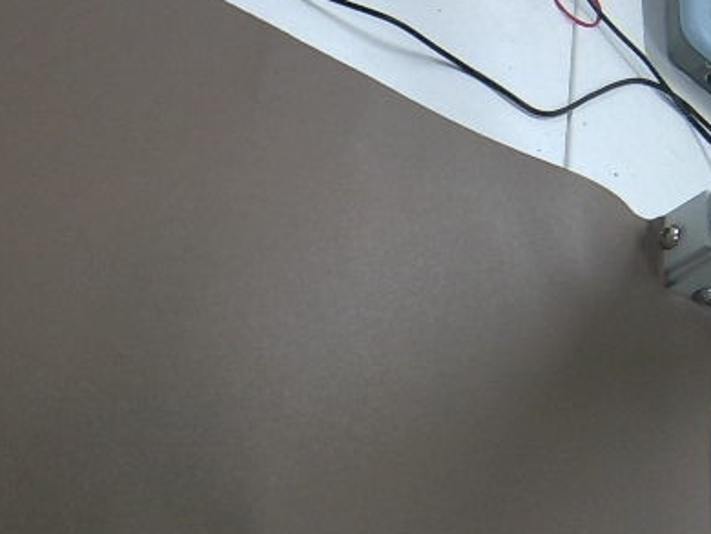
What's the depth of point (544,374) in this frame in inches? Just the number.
11.2
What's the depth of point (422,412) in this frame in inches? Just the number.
10.0
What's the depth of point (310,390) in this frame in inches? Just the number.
9.4
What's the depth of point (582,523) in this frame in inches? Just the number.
10.4
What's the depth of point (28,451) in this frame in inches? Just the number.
7.6
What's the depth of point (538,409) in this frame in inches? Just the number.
10.9
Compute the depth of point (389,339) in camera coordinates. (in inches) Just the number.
10.2
